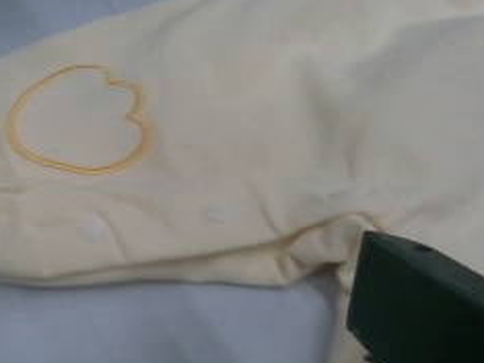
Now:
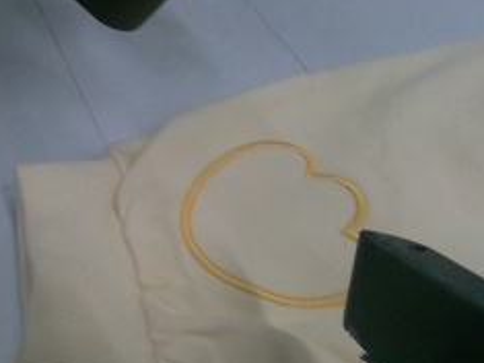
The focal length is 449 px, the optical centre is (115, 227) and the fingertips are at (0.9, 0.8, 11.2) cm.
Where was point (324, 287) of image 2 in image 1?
[113, 158]
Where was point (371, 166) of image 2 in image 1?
[152, 72]
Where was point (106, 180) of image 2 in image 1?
out of view
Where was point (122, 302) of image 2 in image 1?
out of view
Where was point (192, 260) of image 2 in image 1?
[12, 150]
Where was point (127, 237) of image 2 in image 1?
out of view
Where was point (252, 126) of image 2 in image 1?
[65, 57]
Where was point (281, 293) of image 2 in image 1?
[79, 166]
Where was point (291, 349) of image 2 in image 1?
[83, 199]
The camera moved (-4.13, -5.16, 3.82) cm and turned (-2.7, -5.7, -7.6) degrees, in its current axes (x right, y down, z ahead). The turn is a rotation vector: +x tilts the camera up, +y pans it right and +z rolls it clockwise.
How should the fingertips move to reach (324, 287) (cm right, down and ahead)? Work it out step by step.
Match in image 1: (113, 158)
Lens distortion: small
Without the rotation = (113, 158) rotated by (2.7, 5.7, 7.6) degrees = (169, 139)
Shift in x = 169 - 324 = -155 px
Pixels from centre = 169 - 115 = 54 px
Depth = (focal length * move right - pixels from centre * move ahead) / shift = (449 * (-4.13) - 54 * 3.82) / (-155) = (-1854.37 - 206.28) / (-155) = -2060.65 / (-155) = 13.3 cm
Right of the camera = (x - centre x) * depth / focal length = (324 - 115) * 13.3 / 449 = 6.2 cm
Down from the camera = (y - centre y) * depth / focal length = (287 - 227) * 13.3 / 449 = 1.8 cm
From the fingertips = (right, down, depth) - fingertips = (6.2, 1.8, 13.3) - (0.9, 0.8, 11.2) = (5.3, 1.0, 2.1) cm
Between the fingers? no
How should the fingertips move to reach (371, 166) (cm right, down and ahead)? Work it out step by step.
Match in image 1: (152, 72)
Lens distortion: small
Without the rotation = (152, 72) rotated by (2.7, 5.7, 7.6) degrees = (221, 55)
Shift in x = 221 - 371 = -150 px
Pixels from centre = 221 - 115 = 106 px
Depth = (focal length * move right - pixels from centre * move ahead) / shift = (449 * (-4.13) - 106 * 3.82) / (-150) = (-1854.37 - 404.92) / (-150) = -2259.29 / (-150) = 15.1 cm
Right of the camera = (x - centre x) * depth / focal length = (371 - 115) * 15.1 / 449 = 8.6 cm
Down from the camera = (y - centre y) * depth / focal length = (166 - 227) * 15.1 / 449 = -2.1 cm
From the fingertips = (right, down, depth) - fingertips = (8.6, -2.1, 15.1) - (0.9, 0.8, 11.2) = (7.7, -2.9, 3.9) cm
Between the fingers? no
